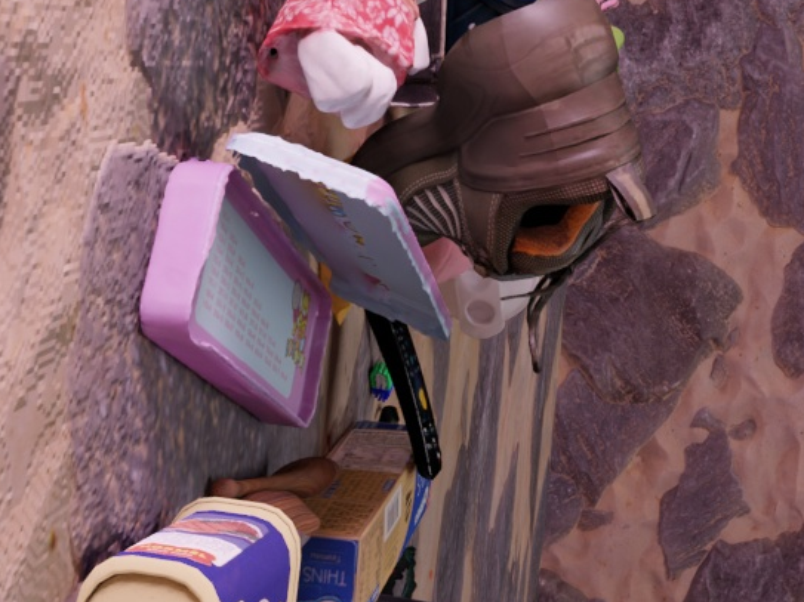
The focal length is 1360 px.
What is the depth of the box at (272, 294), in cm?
60.4
